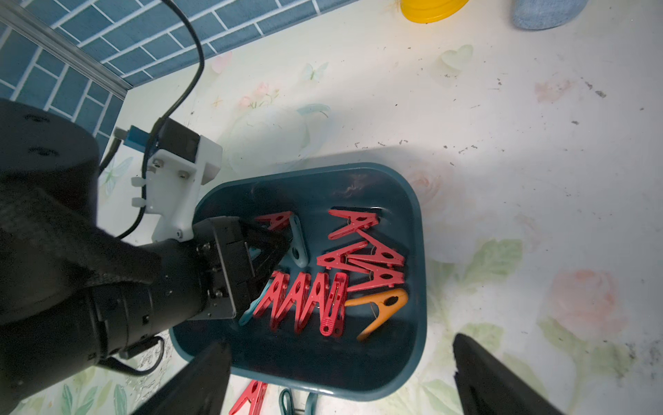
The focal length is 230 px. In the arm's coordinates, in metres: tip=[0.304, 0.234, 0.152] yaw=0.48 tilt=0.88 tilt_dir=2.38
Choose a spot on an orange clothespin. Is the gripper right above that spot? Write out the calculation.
Orange clothespin: at (380, 305)
Where the gripper would land: (391, 326)
Offset right in the image ≈ -0.007 m
Offset up in the image ≈ 0.017 m
Image right, in the arm's axes = (cos(yaw), sin(yaw)) = (cos(0.48), sin(0.48)) = (0.887, 0.462)
Image up, in the arm's axes = (-sin(yaw), cos(yaw)) = (-0.462, 0.887)
Move = offset right × image right + offset up × image up = -0.007 × (0.887, 0.462) + 0.017 × (-0.462, 0.887) = (-0.014, 0.012) m
Goal = tip + move = (0.304, 0.234) + (-0.014, 0.012) = (0.290, 0.246) m
Length of the move = √((-0.014)² + 0.012²) = 0.018 m
Lined up (within 0.02 m)? 0.018 < 0.02, so yes
